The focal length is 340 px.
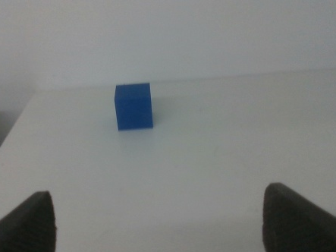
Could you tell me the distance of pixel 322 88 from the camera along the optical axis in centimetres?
58.0

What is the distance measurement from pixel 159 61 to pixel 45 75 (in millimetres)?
209

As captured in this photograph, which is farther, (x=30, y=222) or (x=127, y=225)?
(x=127, y=225)

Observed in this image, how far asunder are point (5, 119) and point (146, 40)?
31.6cm

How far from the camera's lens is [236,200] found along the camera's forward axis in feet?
1.185

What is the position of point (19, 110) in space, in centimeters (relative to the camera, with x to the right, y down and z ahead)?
(-28.5, -3.0, 64.8)

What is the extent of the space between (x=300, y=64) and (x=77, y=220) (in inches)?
19.41

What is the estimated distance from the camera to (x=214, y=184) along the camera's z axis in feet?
1.257

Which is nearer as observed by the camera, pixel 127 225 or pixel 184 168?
pixel 127 225

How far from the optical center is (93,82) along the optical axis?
63.2 centimetres

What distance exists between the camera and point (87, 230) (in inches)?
13.08

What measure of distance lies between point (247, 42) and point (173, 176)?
32.7 centimetres

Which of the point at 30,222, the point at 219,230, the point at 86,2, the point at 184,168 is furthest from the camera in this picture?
the point at 86,2

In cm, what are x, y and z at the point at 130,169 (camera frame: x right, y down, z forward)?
(-4.6, 5.3, 41.3)

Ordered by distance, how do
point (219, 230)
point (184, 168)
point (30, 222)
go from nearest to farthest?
1. point (30, 222)
2. point (219, 230)
3. point (184, 168)

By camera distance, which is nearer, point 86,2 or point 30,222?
point 30,222

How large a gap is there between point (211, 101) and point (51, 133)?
0.838 feet

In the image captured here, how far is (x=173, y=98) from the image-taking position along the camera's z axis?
581mm

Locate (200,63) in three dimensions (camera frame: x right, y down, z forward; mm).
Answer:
(59, -114, 627)

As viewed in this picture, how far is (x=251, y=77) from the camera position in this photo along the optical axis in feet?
2.096

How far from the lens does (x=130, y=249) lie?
0.310 metres

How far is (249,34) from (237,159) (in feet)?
0.911

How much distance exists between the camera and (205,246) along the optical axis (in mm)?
309
